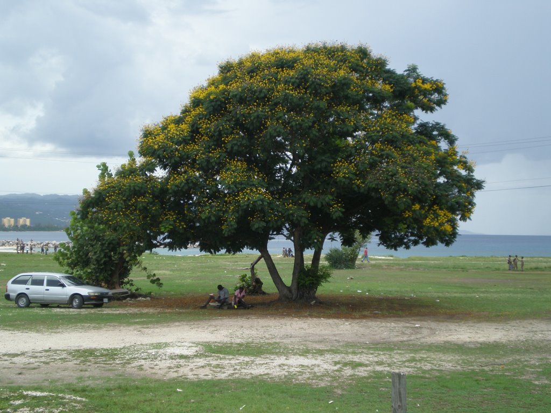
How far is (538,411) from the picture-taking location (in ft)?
30.0

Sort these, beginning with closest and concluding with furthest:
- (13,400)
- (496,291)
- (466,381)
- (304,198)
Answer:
(13,400)
(466,381)
(304,198)
(496,291)

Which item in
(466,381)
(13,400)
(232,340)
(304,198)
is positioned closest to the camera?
(13,400)

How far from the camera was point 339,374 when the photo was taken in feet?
38.3

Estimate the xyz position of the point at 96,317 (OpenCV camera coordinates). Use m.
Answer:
(-6.47, 3.99, 21.42)

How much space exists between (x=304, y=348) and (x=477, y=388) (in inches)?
198

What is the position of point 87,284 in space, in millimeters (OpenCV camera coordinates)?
(-8113, 3377, 25625)

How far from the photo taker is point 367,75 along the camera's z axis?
22.8m

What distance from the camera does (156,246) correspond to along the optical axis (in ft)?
77.8

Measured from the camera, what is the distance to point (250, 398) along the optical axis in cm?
968

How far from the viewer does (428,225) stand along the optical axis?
68.8 ft

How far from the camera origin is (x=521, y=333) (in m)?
17.6

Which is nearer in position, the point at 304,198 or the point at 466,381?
the point at 466,381

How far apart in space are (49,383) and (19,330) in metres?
7.91

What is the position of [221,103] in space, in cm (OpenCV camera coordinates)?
(-197, -380, 2191)

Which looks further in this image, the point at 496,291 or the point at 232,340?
the point at 496,291

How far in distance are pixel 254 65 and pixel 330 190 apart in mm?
5606

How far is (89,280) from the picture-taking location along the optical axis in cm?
2855

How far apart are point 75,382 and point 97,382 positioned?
1.38ft

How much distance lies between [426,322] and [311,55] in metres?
10.5

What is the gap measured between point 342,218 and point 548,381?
1290 cm

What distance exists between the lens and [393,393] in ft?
20.0
